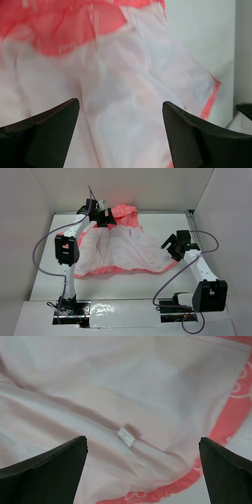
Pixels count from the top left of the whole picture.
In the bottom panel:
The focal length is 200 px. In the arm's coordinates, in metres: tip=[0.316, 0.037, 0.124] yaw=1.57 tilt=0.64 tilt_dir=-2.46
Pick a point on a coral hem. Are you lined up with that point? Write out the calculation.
Coral hem: at (231, 412)
Spot straight below the gripper: (184, 400)
Gap right in the picture ≈ 0.056 m
Gap up in the picture ≈ -0.006 m
Picture right, in the arm's axes = (cos(yaw), sin(yaw)) = (cos(1.57), sin(1.57)) = (0.001, 1.000)
Picture up, in the arm's axes = (-sin(yaw), cos(yaw)) = (-1.000, 0.001)
Move = gap right × picture right + gap up × picture up = 0.056 × (0.001, 1.000) + (-0.006) × (-1.000, 0.001) = (0.006, 0.056) m
New position = tip + move = (0.316, 0.037) + (0.006, 0.056) = (0.322, 0.093) m
Distance to move = √(0.006² + 0.056²) = 0.056 m
Lined up (within 0.02 m)? 0.056 ≥ 0.02, so no
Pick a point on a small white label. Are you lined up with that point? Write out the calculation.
Small white label: at (125, 436)
Spot straight below the gripper: (184, 400)
Gap right in the picture ≈ -0.084 m
Gap up in the picture ≈ -0.065 m
Picture right, in the arm's axes = (cos(yaw), sin(yaw)) = (cos(1.57), sin(1.57)) = (0.001, 1.000)
Picture up, in the arm's axes = (-sin(yaw), cos(yaw)) = (-1.000, 0.001)
Move = gap right × picture right + gap up × picture up = -0.084 × (0.001, 1.000) + (-0.065) × (-1.000, 0.001) = (0.065, -0.084) m
New position = tip + move = (0.316, 0.037) + (0.065, -0.084) = (0.381, -0.047) m
Distance to move = √(0.065² + (-0.084)²) = 0.106 m
Lined up (within 0.02 m)? 0.106 ≥ 0.02, so no
